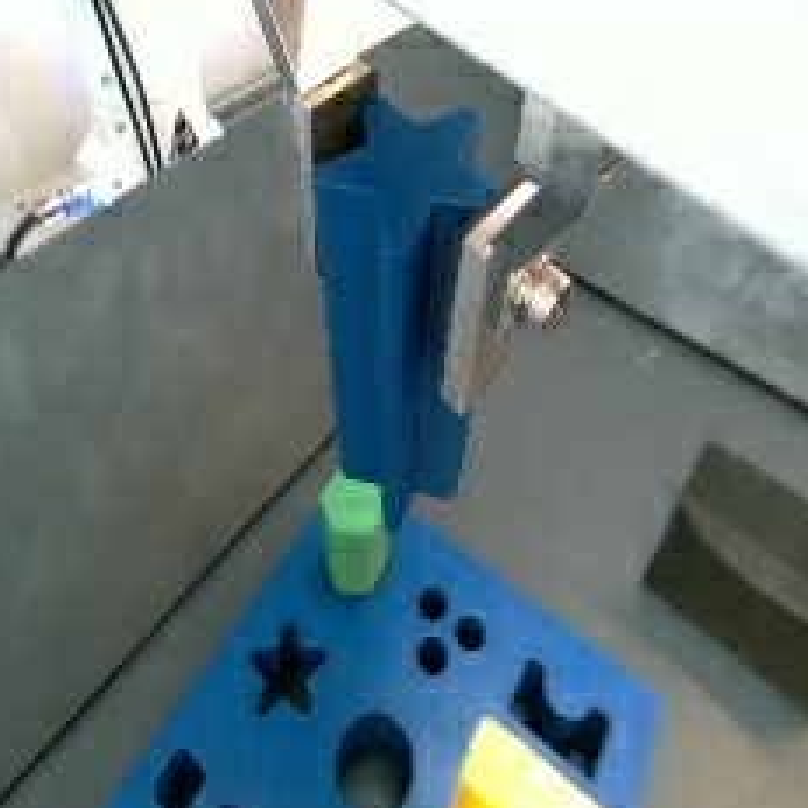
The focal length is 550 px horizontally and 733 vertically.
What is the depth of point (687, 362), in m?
0.534
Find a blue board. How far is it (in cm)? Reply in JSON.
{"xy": [309, 680], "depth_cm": 32.2}
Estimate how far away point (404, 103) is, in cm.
54.7
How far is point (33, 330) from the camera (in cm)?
35.3
